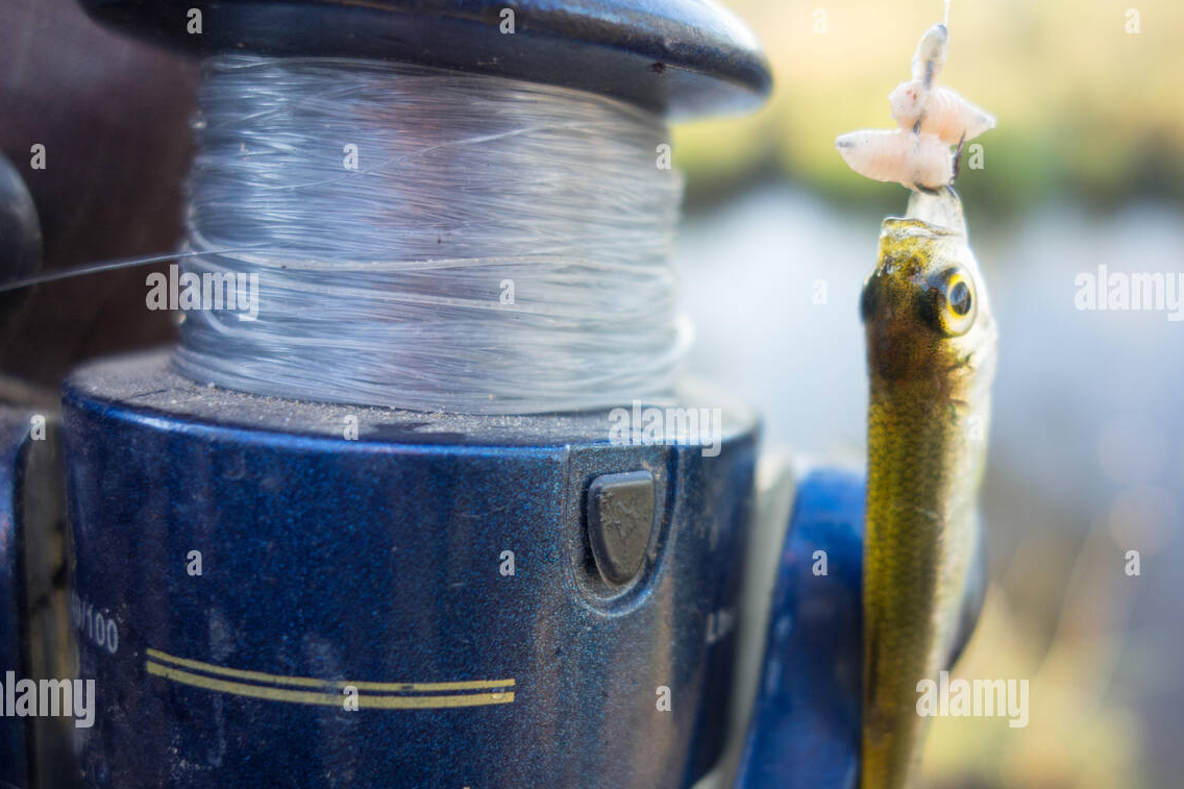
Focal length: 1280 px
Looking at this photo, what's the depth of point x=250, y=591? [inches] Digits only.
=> 3.5
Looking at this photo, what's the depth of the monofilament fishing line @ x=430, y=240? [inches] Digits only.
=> 3.8
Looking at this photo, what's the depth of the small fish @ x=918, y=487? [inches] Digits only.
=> 3.9
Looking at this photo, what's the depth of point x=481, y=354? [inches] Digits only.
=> 3.9
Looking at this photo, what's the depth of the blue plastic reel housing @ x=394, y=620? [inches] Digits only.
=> 3.5
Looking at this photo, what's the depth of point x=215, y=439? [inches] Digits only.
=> 3.5
